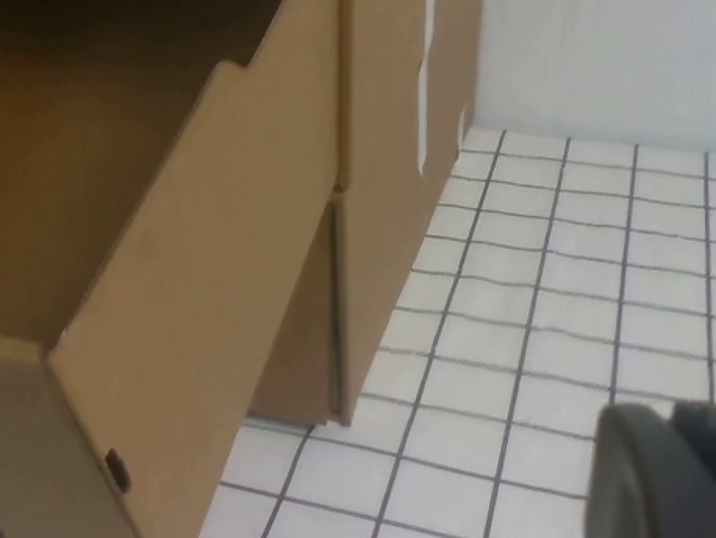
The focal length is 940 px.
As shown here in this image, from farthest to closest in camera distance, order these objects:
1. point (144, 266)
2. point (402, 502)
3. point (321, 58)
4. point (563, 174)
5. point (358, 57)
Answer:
1. point (563, 174)
2. point (402, 502)
3. point (358, 57)
4. point (321, 58)
5. point (144, 266)

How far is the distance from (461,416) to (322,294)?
11.1 centimetres

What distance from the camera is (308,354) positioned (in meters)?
0.44

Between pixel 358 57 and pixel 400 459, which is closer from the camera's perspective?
pixel 358 57

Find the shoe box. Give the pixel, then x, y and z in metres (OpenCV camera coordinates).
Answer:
[128, 312], at (-0.054, 0.010, 0.220)

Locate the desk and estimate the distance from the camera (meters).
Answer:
(549, 374), 0.506 meters

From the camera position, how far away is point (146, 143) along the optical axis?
1.390ft

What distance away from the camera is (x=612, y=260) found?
1.932 feet

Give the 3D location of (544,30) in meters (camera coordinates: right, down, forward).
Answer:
(0.130, -0.167, 0.676)

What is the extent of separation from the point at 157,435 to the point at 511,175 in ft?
1.53

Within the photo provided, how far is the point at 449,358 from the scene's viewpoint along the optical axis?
516 mm

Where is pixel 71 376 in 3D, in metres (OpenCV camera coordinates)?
(-0.061, 0.023, 0.199)

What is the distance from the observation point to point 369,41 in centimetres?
38.1

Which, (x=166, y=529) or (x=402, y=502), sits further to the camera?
(x=402, y=502)

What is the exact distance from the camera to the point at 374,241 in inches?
18.25

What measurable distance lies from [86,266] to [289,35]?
0.441 feet

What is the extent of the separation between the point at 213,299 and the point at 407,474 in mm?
210

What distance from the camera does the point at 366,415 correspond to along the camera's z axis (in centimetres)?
48.1

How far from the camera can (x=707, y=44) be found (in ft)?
2.14
